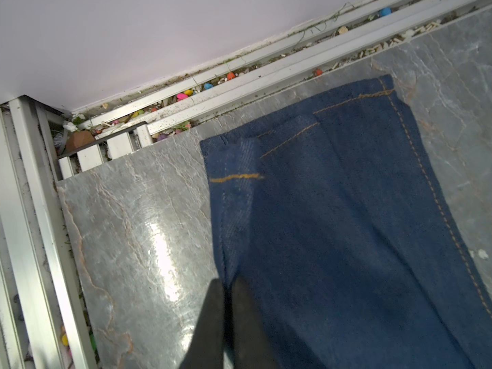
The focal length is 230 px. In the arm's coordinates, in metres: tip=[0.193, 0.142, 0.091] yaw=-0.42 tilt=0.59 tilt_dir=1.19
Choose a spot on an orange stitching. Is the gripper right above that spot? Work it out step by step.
Orange stitching: pixel (458, 246)
Going straight down, the gripper lands at: (222, 246)
Error right in the picture ≈ 0.176 m
Error up in the picture ≈ 0.001 m
Picture right, in the arm's axes = (cos(yaw), sin(yaw)) = (cos(-0.42), sin(-0.42)) = (0.913, -0.408)
Picture up, in the arm's axes = (-sin(yaw), cos(yaw)) = (0.408, 0.913)
Move = error right · picture right + error up · picture up = 0.176 · (0.913, -0.408) + 0.001 · (0.408, 0.913) = (0.161, -0.071) m
Target = tip + move = (0.193, 0.142) + (0.161, -0.071) = (0.354, 0.071) m
Distance to move = √(0.161² + (-0.071)²) = 0.176 m
Lined up (within 0.02 m)? 0.176 ≥ 0.02, so no
